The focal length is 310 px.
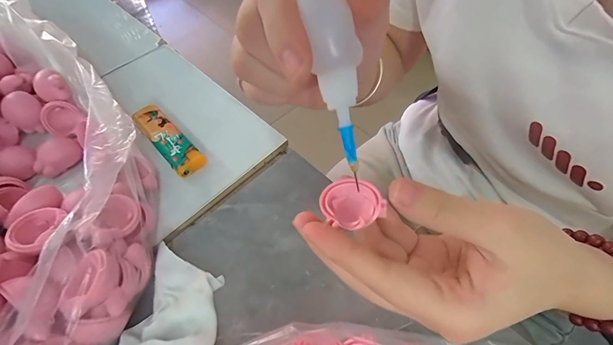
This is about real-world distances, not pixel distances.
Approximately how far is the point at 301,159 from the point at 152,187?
112 mm

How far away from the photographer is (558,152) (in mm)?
217

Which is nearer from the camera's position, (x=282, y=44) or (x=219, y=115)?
(x=282, y=44)

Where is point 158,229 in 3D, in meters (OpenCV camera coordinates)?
(-0.102, 0.039, 0.213)

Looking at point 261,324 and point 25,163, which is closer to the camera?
point 261,324

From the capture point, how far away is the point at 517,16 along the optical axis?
20.6 centimetres

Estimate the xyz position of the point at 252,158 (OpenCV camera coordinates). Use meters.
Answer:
(-0.043, -0.011, 0.249)

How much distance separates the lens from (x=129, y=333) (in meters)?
0.175

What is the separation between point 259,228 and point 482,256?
0.450 ft

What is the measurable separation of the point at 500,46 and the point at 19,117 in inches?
14.56

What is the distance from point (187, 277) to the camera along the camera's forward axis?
0.192 meters

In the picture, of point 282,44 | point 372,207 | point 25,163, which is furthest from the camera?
point 25,163

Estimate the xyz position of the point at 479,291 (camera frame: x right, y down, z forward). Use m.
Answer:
(0.075, 0.052, 0.135)

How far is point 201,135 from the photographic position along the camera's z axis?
26.0 centimetres

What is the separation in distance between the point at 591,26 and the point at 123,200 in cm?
29.1

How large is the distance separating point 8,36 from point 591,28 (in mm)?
423

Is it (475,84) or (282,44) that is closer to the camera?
(282,44)

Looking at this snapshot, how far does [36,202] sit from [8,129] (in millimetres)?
114

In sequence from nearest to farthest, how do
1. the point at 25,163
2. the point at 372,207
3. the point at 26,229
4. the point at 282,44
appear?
1. the point at 282,44
2. the point at 372,207
3. the point at 26,229
4. the point at 25,163

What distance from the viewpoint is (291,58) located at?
11.7 centimetres

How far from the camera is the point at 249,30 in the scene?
0.137 meters

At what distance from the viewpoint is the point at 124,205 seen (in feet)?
0.645

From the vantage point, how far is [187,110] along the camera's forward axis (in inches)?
10.76
